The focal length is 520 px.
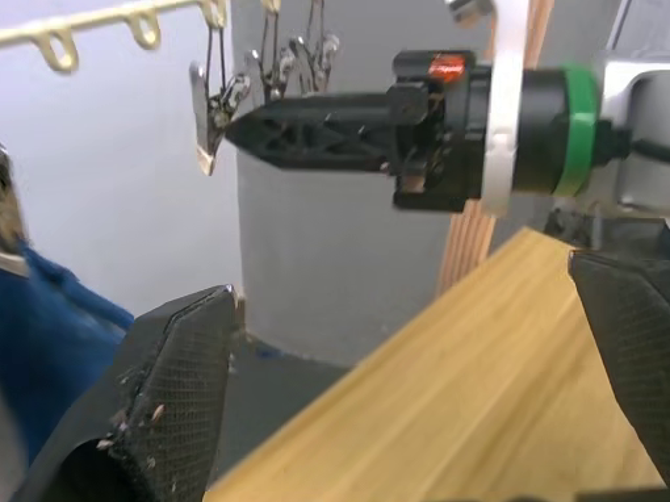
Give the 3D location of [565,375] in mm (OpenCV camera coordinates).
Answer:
(190, 102, 416)

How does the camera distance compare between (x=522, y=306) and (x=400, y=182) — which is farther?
(x=522, y=306)

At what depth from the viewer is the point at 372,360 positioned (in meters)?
0.415

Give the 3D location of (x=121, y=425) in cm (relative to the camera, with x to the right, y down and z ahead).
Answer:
(-2.5, 2.1, 6.3)

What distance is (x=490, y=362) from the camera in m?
0.423

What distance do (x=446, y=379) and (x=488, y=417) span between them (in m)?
0.044

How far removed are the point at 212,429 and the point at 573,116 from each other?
16.4 centimetres

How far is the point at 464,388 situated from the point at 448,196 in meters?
0.235

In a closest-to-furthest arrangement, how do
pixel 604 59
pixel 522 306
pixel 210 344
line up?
pixel 210 344
pixel 604 59
pixel 522 306

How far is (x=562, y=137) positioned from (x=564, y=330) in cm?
32.0

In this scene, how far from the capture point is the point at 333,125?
203 mm

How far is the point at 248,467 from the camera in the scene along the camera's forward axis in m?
0.329

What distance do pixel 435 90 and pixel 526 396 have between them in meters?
0.288

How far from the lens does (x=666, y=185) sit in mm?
178

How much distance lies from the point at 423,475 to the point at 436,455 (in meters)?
0.019

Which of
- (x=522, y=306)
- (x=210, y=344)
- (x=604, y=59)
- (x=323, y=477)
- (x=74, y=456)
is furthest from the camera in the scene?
(x=522, y=306)

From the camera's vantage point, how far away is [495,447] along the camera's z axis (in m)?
0.354

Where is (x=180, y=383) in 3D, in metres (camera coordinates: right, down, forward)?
(-0.023, 0.019, 0.078)

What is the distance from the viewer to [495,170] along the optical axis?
195mm

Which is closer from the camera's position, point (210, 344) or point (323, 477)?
point (210, 344)

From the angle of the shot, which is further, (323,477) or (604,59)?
(323,477)

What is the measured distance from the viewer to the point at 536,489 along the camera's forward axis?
1.080 feet

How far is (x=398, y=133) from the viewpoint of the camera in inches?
7.69
